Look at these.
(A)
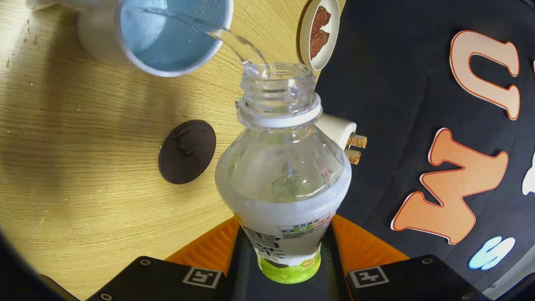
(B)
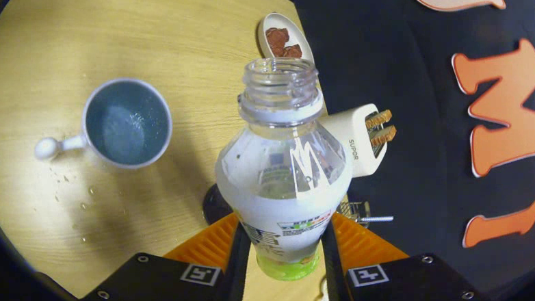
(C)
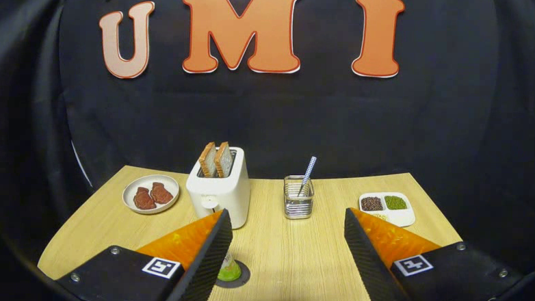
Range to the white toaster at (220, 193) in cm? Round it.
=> About 45 cm
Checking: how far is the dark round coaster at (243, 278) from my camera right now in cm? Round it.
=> About 38 cm
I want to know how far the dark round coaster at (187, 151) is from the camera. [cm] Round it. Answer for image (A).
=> About 31 cm
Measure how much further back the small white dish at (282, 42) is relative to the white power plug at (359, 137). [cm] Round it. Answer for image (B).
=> About 17 cm
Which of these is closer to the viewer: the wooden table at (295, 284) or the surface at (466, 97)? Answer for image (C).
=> The wooden table at (295, 284)
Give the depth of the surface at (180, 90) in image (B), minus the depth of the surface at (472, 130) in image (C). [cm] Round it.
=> -25 cm
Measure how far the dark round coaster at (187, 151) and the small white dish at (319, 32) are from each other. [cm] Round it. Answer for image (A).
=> About 42 cm
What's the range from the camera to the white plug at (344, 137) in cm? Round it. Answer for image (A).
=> About 38 cm
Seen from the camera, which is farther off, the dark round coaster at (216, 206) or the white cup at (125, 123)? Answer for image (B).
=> The dark round coaster
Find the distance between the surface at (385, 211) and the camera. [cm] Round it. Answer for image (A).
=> About 54 cm
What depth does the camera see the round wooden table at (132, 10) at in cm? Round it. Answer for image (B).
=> About 23 cm
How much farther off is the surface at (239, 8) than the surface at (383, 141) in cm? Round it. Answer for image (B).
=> About 6 cm
